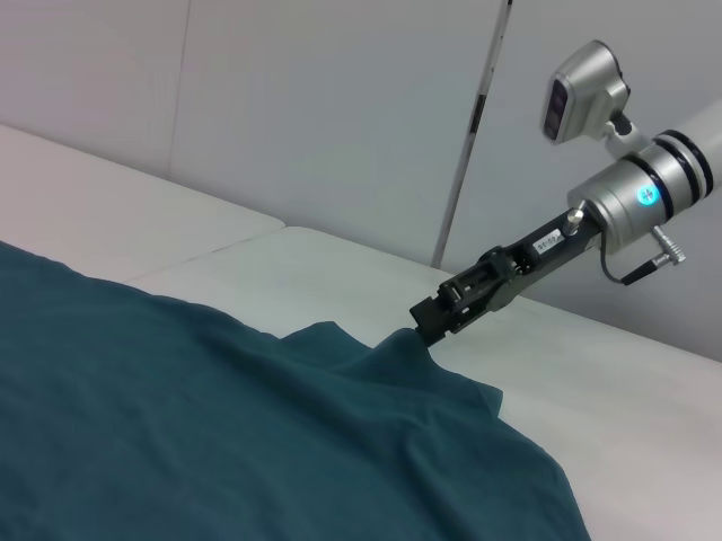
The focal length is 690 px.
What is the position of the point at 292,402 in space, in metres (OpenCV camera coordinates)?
(-0.039, 0.082, 0.439)

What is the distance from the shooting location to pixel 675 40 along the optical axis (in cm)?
69.7

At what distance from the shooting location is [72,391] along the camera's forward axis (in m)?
0.401

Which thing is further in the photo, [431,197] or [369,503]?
[431,197]

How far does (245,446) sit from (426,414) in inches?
4.83

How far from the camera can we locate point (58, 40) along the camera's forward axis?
0.939 metres

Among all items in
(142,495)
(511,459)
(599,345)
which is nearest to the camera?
(142,495)

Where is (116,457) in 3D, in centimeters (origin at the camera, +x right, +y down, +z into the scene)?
(-12.1, 9.3, 35.5)

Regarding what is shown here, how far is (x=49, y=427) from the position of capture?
1.201 feet

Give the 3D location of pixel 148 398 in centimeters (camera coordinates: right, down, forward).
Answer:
(-12.2, 7.4, 41.1)

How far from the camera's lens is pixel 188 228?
76.1cm

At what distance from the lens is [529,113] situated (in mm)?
760

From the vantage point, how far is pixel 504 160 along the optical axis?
78.2cm

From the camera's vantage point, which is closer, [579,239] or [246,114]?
[579,239]

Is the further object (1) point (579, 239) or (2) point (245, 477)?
(1) point (579, 239)

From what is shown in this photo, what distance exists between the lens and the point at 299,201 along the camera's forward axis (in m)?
0.879

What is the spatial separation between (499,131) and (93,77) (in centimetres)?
54.9

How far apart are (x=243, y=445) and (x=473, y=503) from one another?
0.430ft

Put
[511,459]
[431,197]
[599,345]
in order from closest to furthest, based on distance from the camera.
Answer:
[511,459] < [599,345] < [431,197]

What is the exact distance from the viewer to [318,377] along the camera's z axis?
18.39 inches

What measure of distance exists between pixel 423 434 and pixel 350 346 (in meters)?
0.129

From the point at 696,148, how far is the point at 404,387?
271 mm

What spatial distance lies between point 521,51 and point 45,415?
60.0 cm
